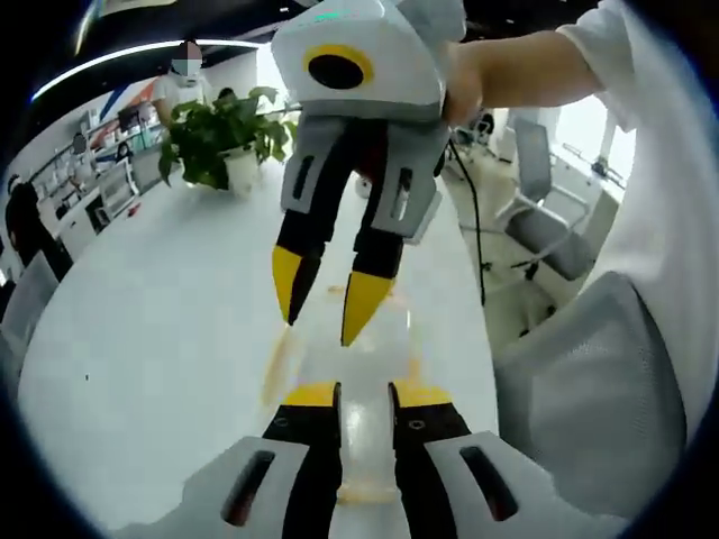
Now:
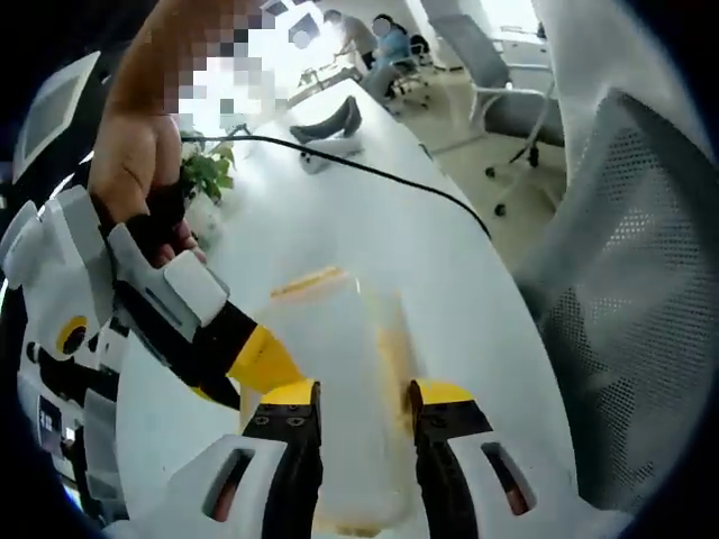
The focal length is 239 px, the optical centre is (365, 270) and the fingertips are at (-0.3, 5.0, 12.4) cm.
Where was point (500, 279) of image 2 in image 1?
[482, 352]
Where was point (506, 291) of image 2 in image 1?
[483, 360]
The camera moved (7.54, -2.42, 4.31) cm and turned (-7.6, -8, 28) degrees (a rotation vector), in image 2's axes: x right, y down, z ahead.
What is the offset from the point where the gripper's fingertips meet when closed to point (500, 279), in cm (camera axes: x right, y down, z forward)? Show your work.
In image 1: (482, 352)
Lens distortion: too large to triangulate
Estimated depth ≈ 18.8 cm
Right of the camera ≈ 11.9 cm
Down from the camera ≈ 0.8 cm
Offset = (right, down, depth) - fingertips = (11.9, 0.8, 18.8) - (-0.3, 5.0, 12.4) = (12.2, -4.2, 6.4) cm
If I closed now, would that point be between the fingertips? no
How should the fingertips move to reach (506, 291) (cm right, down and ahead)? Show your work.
In image 1: (483, 360)
Lens distortion: too large to triangulate
Estimated depth ≈ 18.0 cm
Right of the camera ≈ 12.1 cm
Down from the camera ≈ 1.8 cm
Offset = (right, down, depth) - fingertips = (12.1, 1.8, 18.0) - (-0.3, 5.0, 12.4) = (12.4, -3.2, 5.6) cm
If I closed now, would that point be between the fingertips? no
